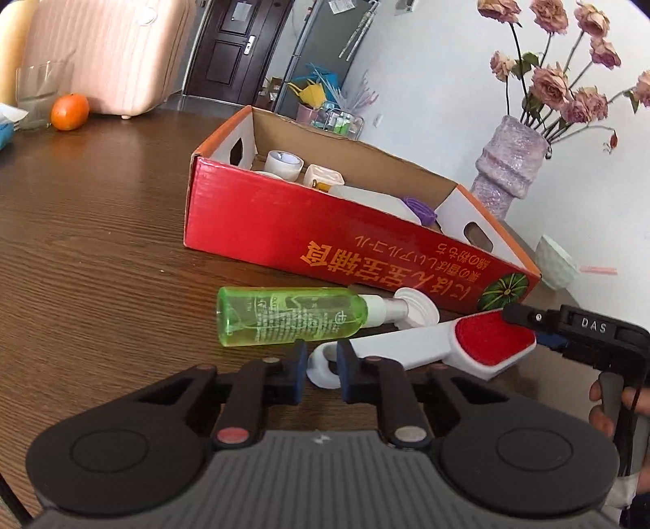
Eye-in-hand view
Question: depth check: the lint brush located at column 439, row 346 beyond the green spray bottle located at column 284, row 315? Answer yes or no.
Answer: yes

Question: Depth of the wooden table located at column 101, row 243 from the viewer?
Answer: 17.2 centimeters.

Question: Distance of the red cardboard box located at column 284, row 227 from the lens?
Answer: About 19.5 centimeters from the camera.

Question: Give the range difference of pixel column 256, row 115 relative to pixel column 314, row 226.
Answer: 14.5 centimeters behind.

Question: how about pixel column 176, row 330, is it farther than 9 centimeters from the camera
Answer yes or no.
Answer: yes

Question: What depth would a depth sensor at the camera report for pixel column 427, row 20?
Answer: It's about 125.3 centimeters away.

